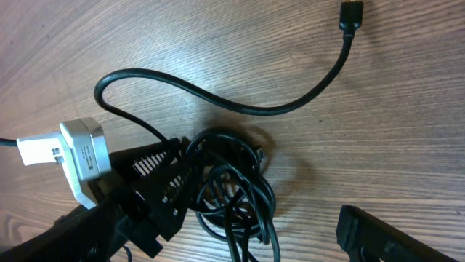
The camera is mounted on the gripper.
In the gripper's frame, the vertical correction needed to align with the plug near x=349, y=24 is 71 millimeters up.
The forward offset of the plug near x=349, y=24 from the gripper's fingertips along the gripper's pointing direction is 111 millimeters.
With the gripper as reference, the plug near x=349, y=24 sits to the right.
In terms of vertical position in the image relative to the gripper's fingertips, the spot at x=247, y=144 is further up.
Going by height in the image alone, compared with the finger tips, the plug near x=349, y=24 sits higher.
